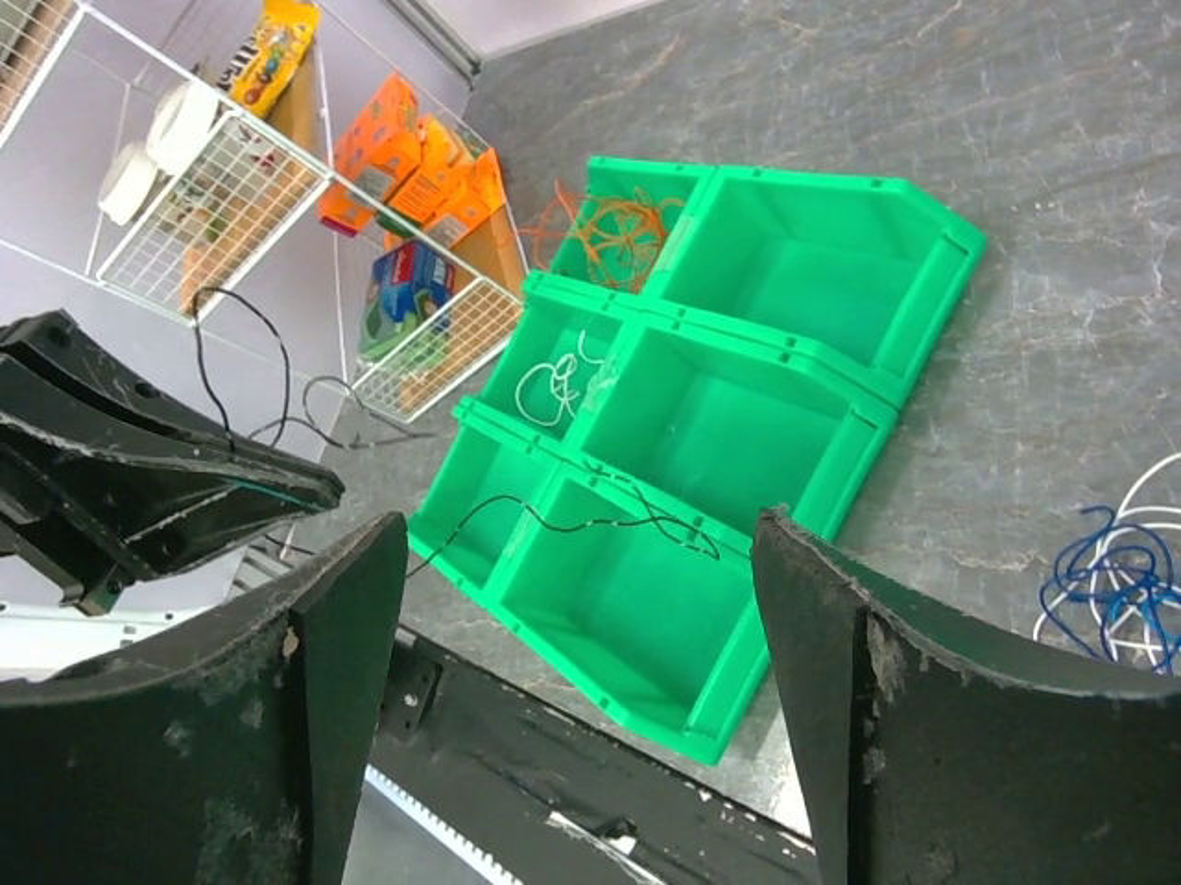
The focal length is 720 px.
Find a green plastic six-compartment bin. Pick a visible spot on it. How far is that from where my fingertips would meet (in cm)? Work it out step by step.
Where the fingertips would meet: pixel (576, 532), depth ~ 14.9 cm
Green plastic six-compartment bin: pixel (731, 401), depth ~ 53.7 cm
Forward = object depth - fingertip depth = 53.7 - 14.9 = 38.8 cm
Right of the fingertips ~ 11.0 cm
Down from the fingertips ~ -5.0 cm
Distance = sqrt(forward**2 + right**2 + down**2) = sqrt(38.8**2 + 11.0**2 + (-5.0)**2) = 40.6 cm
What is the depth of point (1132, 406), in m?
0.385
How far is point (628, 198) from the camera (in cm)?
61.9
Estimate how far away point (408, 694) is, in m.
0.625
